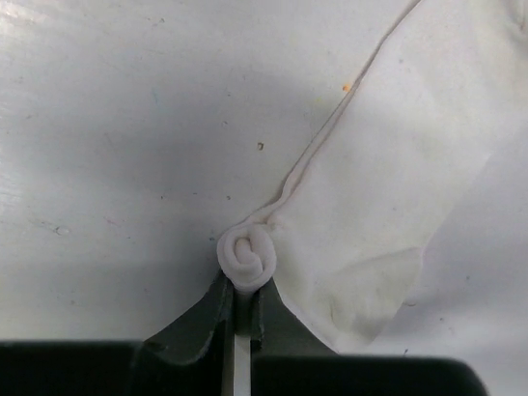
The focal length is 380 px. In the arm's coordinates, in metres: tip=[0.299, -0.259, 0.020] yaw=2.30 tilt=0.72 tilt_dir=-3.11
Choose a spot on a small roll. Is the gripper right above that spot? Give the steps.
Small roll: at (244, 249)
Going straight down, the gripper lands at: (237, 267)
Offset right in the image ≈ -0.001 m
Offset up in the image ≈ 0.012 m
Image right, in the arm's axes = (cos(yaw), sin(yaw)) = (cos(2.30), sin(2.30)) = (-0.666, 0.746)
Image up, in the arm's axes = (-sin(yaw), cos(yaw)) = (-0.746, -0.666)
Move = offset right × image right + offset up × image up = -0.001 × (-0.666, 0.746) + 0.012 × (-0.746, -0.666) = (-0.008, -0.009) m
Goal = tip + move = (0.299, -0.259) + (-0.008, -0.009) = (0.291, -0.268) m
Distance to move = √((-0.008)² + (-0.009)²) = 0.012 m
Lined up (within 0.02 m)? 0.012 < 0.02, so yes
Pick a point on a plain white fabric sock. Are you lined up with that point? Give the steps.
Plain white fabric sock: at (465, 70)
Going straight down, the gripper lands at: (237, 267)
Offset right in the image ≈ 0.119 m
Offset up in the image ≈ 0.080 m
Image right, in the arm's axes = (cos(yaw), sin(yaw)) = (cos(2.30), sin(2.30)) = (-0.666, 0.746)
Image up, in the arm's axes = (-sin(yaw), cos(yaw)) = (-0.746, -0.666)
Move = offset right × image right + offset up × image up = 0.119 × (-0.666, 0.746) + 0.080 × (-0.746, -0.666) = (-0.139, 0.035) m
Goal = tip + move = (0.299, -0.259) + (-0.139, 0.035) = (0.160, -0.224) m
Distance to move = √((-0.139)² + 0.035²) = 0.143 m
Lined up (within 0.02 m)? 0.143 ≥ 0.02, so no
